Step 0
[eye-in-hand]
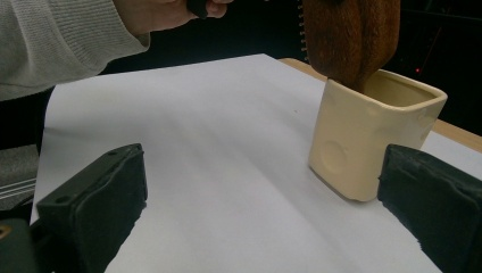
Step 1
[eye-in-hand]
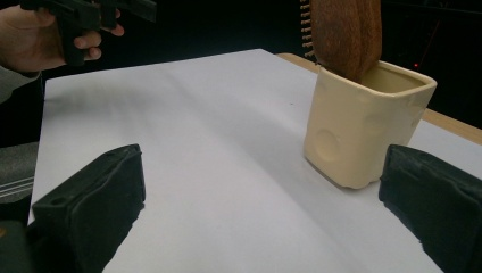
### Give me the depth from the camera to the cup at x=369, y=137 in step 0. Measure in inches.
Roughly 8.0 inches from the viewpoint.

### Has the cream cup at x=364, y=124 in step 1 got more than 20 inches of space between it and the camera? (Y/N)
N

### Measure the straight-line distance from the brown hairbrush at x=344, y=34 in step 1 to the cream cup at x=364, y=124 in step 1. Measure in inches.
They're about 3.2 inches apart.

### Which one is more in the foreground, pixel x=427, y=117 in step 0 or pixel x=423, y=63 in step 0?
Should be pixel x=427, y=117 in step 0.

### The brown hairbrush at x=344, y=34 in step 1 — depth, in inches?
Approximately 8.6 inches.

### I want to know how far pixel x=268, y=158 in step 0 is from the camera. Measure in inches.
Somewhere near 12.0 inches.

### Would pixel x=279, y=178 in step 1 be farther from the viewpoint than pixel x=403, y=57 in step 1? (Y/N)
N

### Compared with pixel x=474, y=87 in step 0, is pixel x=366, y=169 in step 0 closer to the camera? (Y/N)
Y

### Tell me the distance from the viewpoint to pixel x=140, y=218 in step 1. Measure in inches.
8.7 inches from the camera.

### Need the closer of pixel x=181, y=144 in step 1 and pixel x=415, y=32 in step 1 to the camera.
The nearer one is pixel x=181, y=144 in step 1.

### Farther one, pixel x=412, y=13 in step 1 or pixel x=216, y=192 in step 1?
That's pixel x=412, y=13 in step 1.

